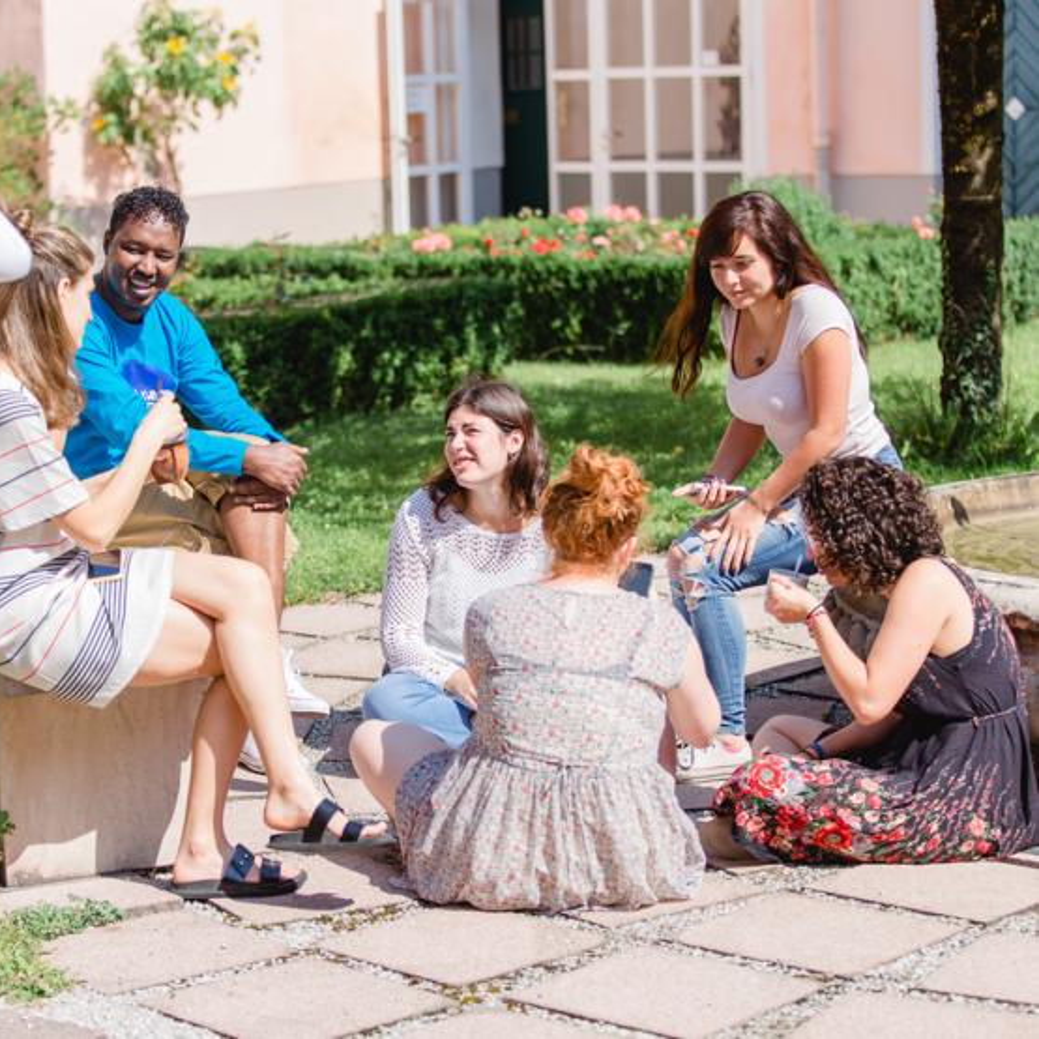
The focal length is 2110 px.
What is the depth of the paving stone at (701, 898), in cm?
421.5
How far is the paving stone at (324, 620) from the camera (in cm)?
680.3
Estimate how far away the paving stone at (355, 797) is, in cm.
507.0
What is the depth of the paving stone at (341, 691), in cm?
598.0
